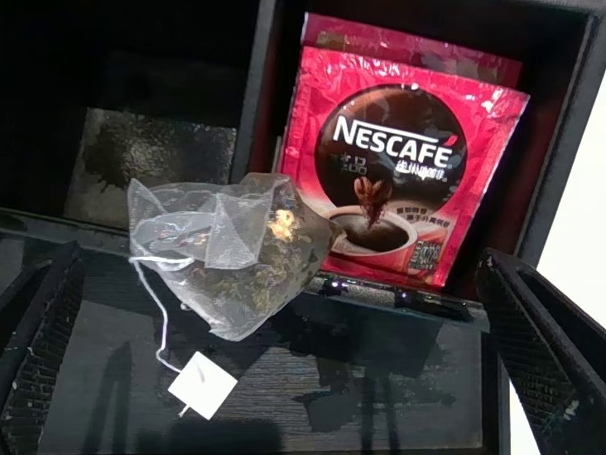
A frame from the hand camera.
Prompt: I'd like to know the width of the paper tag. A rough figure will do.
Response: Just about 21 mm.

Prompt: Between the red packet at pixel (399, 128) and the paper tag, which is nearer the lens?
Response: The red packet is in front.

